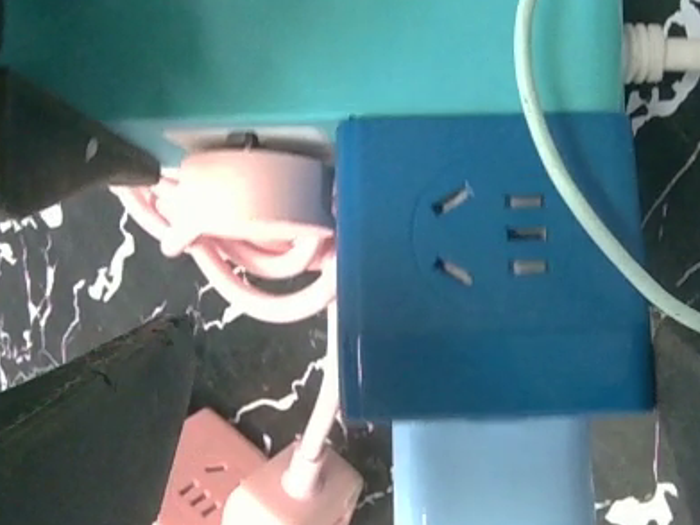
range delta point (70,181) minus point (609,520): -0.089 m.
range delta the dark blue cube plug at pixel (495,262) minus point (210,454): -0.182 m.
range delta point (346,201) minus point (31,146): 0.020 m.
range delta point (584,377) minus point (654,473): -0.084 m.
